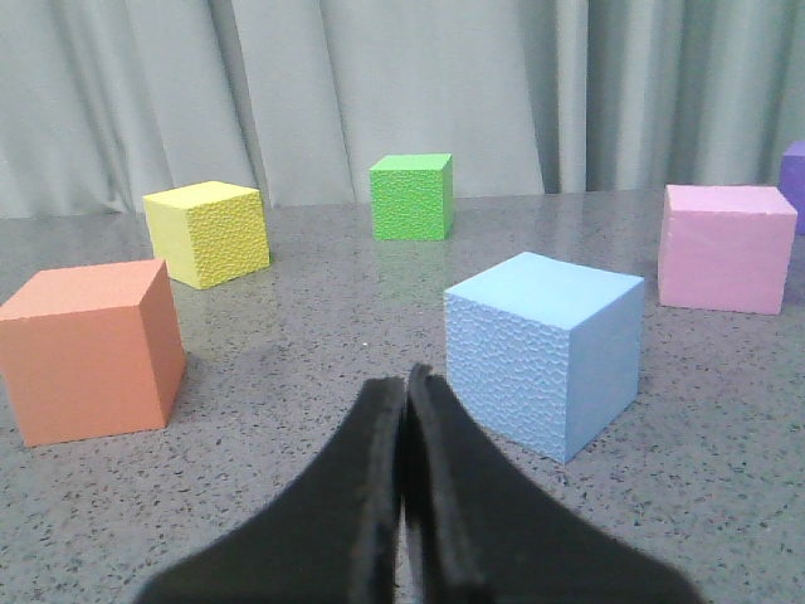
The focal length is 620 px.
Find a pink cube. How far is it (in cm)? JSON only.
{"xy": [727, 235], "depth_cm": 34.4}
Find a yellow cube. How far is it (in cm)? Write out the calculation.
Pixel: (205, 225)
Edges: (154, 246), (264, 222)
Size in the image = sqrt((264 - 154)**2 + (246 - 222)**2) = 113 px
Physical size ~ 8.3 cm
Depth = focal length * physical size / size in the image = 620 * 8.3 / 113 = 45.5 cm
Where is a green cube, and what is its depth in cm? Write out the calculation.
Pixel: (411, 185)
Edges: (373, 198), (452, 196)
Size in the image = sqrt((452 - 373)**2 + (198 - 196)**2) = 79 px
Physical size ~ 6.7 cm
Depth = focal length * physical size / size in the image = 620 * 6.7 / 79 = 52.6 cm
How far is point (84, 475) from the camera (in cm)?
25.5
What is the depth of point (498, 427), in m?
0.263
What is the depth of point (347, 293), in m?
0.419
